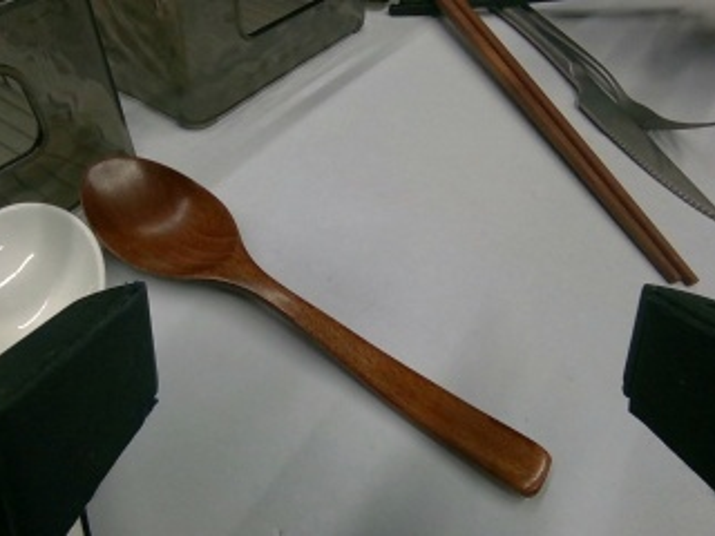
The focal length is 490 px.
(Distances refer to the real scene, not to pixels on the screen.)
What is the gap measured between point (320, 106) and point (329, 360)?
0.472ft

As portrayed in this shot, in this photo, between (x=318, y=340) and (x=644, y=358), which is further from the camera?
(x=318, y=340)

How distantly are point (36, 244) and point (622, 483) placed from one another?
193mm

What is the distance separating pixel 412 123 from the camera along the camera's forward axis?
0.243 metres

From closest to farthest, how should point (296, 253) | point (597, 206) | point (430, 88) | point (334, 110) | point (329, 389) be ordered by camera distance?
point (329, 389) < point (296, 253) < point (597, 206) < point (334, 110) < point (430, 88)

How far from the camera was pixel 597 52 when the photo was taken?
31.5 centimetres

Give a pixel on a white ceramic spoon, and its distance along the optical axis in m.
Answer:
[23,273], 0.147 m

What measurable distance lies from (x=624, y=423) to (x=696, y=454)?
0.290 ft

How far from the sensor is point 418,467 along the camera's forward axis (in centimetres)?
13.8

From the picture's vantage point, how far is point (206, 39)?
200 millimetres

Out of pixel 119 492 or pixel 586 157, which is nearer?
pixel 119 492

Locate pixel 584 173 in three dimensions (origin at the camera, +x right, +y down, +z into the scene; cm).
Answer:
(10.4, -4.4, 22.5)

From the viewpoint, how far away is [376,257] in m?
0.186

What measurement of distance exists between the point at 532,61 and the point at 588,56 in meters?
0.034

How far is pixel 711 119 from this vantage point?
0.277 meters

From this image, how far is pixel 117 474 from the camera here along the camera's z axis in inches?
5.01

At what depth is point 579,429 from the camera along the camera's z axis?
0.493ft

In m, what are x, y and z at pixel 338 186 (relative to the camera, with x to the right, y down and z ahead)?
(-0.008, -0.035, 0.208)

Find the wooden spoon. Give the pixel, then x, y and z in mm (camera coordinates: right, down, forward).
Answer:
(298, 320), at (-19, 17, 155)
